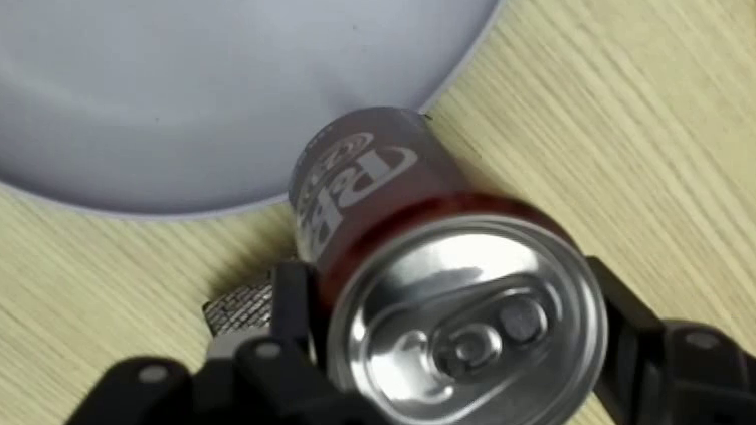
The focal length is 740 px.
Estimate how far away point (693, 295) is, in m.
0.304
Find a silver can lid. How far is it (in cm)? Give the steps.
Pixel: (468, 329)
Edge pixels: (374, 253), (577, 409)
Apparent size = sqrt((577 - 374)^2 + (409 - 253)^2) = 256 px
True size ≈ 5.0 cm
Distance from the camera = focal length * true size / apparent size = 740 * 5.0 / 256 = 14.5 cm
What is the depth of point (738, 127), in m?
0.281
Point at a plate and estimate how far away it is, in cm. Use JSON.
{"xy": [116, 27], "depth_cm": 26.3}
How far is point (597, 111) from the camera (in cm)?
27.9
